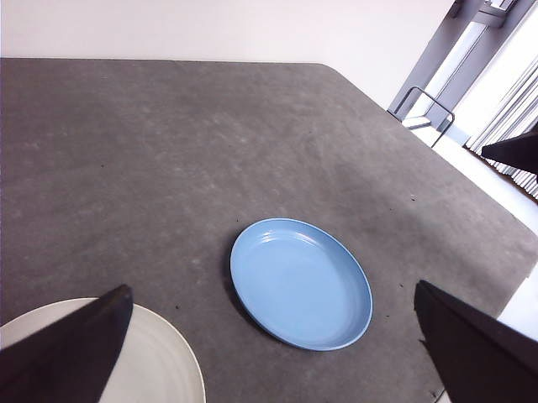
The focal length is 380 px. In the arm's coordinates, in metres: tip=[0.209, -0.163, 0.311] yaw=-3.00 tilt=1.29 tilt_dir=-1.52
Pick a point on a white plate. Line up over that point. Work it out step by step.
White plate: pixel (169, 369)
Going straight down, the gripper lands: below the picture
Gap right in the picture ≈ -0.018 m
Gap up in the picture ≈ 0.115 m
Picture right, in the arm's axes = (cos(yaw), sin(yaw)) = (cos(-3.00), sin(-3.00)) = (-0.990, -0.141)
Picture up, in the arm's axes = (-sin(yaw), cos(yaw)) = (0.141, -0.990)
Move = gap right × picture right + gap up × picture up = -0.018 × (-0.990, -0.141) + 0.115 × (0.141, -0.990) = (0.034, -0.111) m
Goal = tip + move = (0.209, -0.163) + (0.034, -0.111) = (0.243, -0.274) m
Length of the move = √(0.034² + (-0.111)²) = 0.116 m
Lined up to begin with (within 0.02 m)? 0.116 ≥ 0.02, so no
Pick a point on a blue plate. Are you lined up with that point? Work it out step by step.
Blue plate: pixel (302, 281)
Going straight down, the gripper lands: below the picture
Gap right in the picture ≈ 0.126 m
Gap up in the picture ≈ 0.260 m
Picture right, in the arm's axes = (cos(yaw), sin(yaw)) = (cos(-3.00), sin(-3.00)) = (-0.990, -0.141)
Picture up, in the arm's axes = (-sin(yaw), cos(yaw)) = (0.141, -0.990)
Move = gap right × picture right + gap up × picture up = 0.126 × (-0.990, -0.141) + 0.260 × (0.141, -0.990) = (-0.088, -0.275) m
Goal = tip + move = (0.209, -0.163) + (-0.088, -0.275) = (0.121, -0.438) m
Length of the move = √((-0.088)² + (-0.275)²) = 0.289 m
Lined up (within 0.02 m)? 0.289 ≥ 0.02, so no
